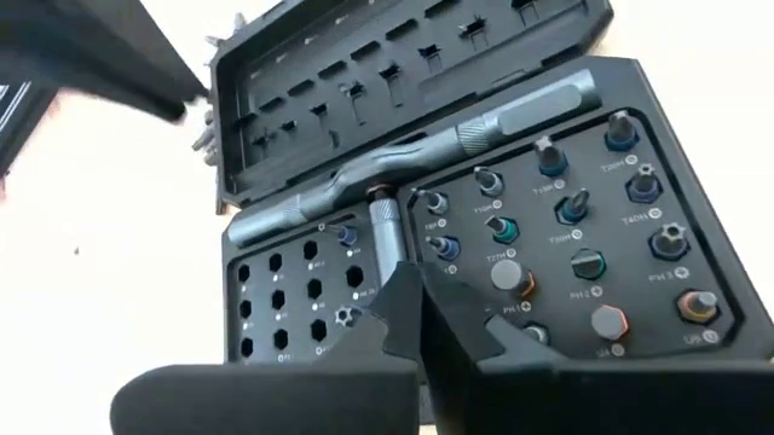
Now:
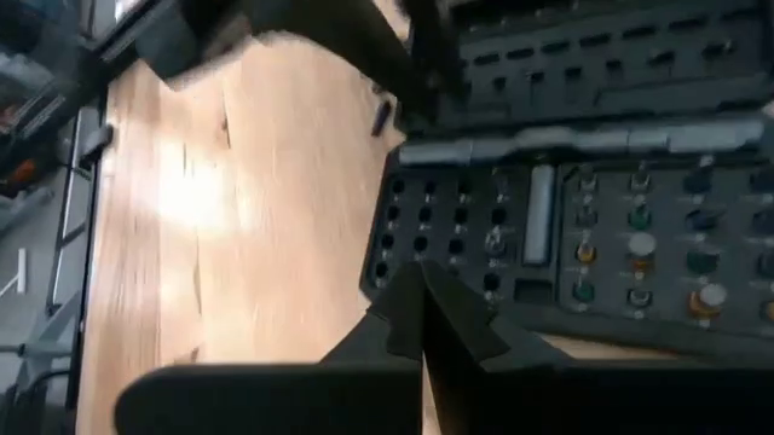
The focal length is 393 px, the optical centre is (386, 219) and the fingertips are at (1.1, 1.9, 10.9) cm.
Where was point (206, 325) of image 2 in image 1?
out of view
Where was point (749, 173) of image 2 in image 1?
[601, 134]
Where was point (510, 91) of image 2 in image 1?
[333, 115]
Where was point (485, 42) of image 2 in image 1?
[294, 69]
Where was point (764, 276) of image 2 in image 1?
[664, 260]
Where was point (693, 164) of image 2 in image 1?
[535, 146]
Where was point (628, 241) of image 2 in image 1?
[491, 271]
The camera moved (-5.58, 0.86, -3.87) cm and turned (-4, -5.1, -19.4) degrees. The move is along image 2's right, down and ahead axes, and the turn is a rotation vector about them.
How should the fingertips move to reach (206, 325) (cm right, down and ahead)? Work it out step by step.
In image 1: out of view, so can't triangulate
Estimated depth: about 25.9 cm
Right of the camera: about -12.0 cm
Down from the camera: about 7.1 cm
From the fingertips = (right, down, depth) - fingertips = (-12.0, 7.1, 25.9) - (1.1, 1.9, 10.9) = (-13.1, 5.2, 15.0) cm
Between the fingers? no
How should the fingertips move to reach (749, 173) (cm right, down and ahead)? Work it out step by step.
In image 1: (601, 134)
Lens distortion: small
Corrected for the turn = (601, 134) rotated by (4, 5.1, 19.4) degrees = (674, 188)
Shift in x = 674 - 749 = -75 px
Pixels from centre = 674 - 386 = 288 px
Depth = (focal length * move right - pixels from centre * move ahead) / shift = (393 * (-5.58) - 288 * (-3.87)) / (-75) = (-2192.94 - (-1114.56)) / (-75) = -1078.38 / (-75) = 14.4 cm
Right of the camera: about 13.5 cm
Down from the camera: about -1.7 cm
From the fingertips = (right, down, depth) - fingertips = (13.5, -1.7, 14.4) - (1.1, 1.9, 10.9) = (12.4, -3.6, 3.5) cm
Between the fingers? no
